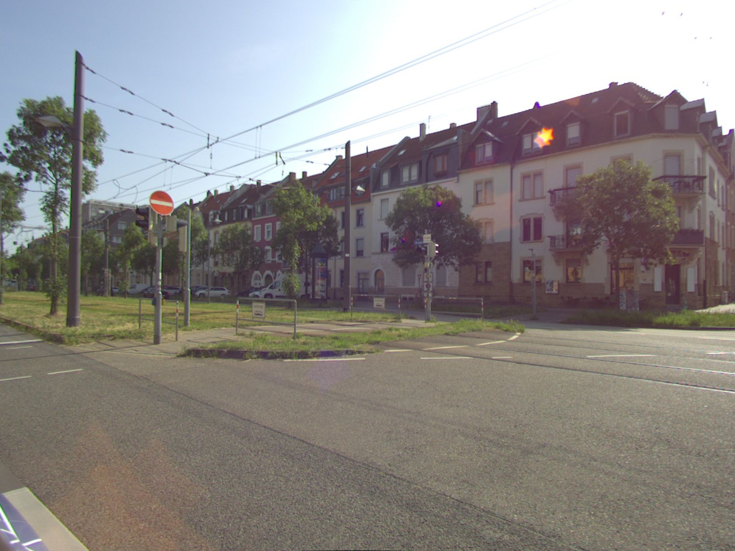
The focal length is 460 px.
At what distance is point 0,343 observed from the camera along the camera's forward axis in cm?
1118

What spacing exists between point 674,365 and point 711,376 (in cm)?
99

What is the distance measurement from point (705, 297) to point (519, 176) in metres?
15.8

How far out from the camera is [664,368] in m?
7.34

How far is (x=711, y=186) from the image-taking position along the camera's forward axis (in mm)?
35211

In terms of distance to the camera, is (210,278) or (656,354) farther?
(210,278)

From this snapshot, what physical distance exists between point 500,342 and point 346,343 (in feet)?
12.0

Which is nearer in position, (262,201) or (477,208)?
(477,208)

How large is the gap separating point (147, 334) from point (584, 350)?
34.3 ft

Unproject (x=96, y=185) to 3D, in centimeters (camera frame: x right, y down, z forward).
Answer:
(-1096, -352, 1829)

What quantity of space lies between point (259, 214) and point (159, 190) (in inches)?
2203

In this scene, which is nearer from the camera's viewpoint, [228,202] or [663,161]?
[663,161]

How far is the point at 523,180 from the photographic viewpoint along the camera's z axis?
38.0 m

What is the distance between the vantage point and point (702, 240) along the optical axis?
30484 millimetres

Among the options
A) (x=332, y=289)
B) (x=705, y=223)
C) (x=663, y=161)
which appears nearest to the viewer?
(x=663, y=161)

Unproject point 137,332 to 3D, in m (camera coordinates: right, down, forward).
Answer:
(-6.20, 1.49, 12.25)

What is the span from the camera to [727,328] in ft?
66.5

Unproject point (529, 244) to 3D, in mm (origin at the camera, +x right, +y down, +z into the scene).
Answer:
(13129, -2408, 37419)

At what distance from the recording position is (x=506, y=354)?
9.05m

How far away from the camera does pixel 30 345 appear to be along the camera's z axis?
35.2ft

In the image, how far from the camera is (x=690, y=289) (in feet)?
103

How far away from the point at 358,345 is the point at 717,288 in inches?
1526

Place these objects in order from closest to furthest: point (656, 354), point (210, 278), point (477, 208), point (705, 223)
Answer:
point (656, 354)
point (705, 223)
point (477, 208)
point (210, 278)
